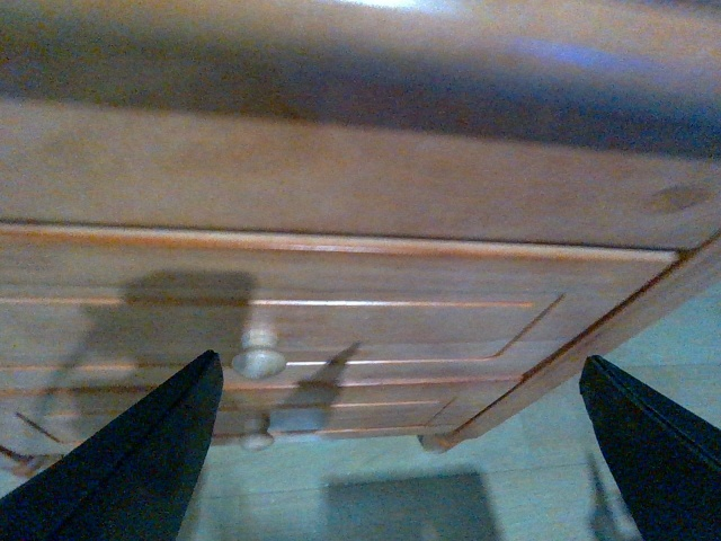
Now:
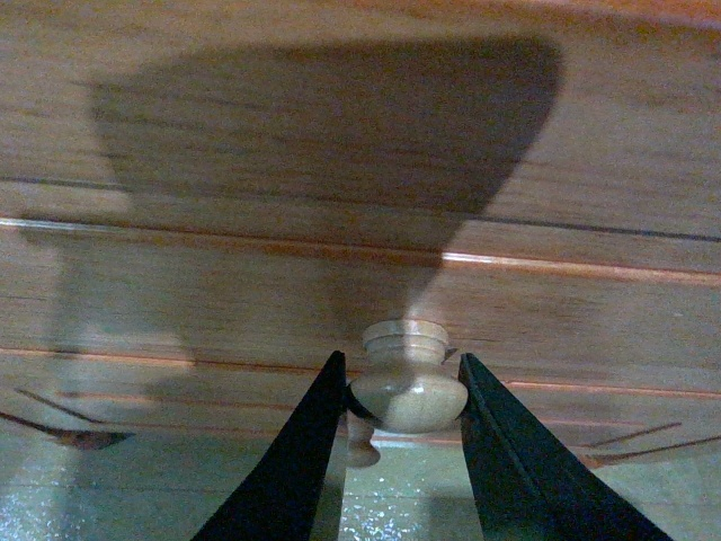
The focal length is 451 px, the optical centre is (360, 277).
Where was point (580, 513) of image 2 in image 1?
on the gripper
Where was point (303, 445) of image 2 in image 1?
on the gripper
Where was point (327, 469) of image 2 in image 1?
on the gripper
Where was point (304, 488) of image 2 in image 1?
on the gripper
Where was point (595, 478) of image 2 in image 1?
on the gripper
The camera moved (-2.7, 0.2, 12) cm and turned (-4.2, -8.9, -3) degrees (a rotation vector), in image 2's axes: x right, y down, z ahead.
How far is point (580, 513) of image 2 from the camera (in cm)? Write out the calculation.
Same point in image 1: it moves with the camera, so can't triangulate
Estimated depth ~ 5.9 cm
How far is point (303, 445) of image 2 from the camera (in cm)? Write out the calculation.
Same point in image 1: it moves with the camera, so can't triangulate
Estimated depth ~ 7.0 cm
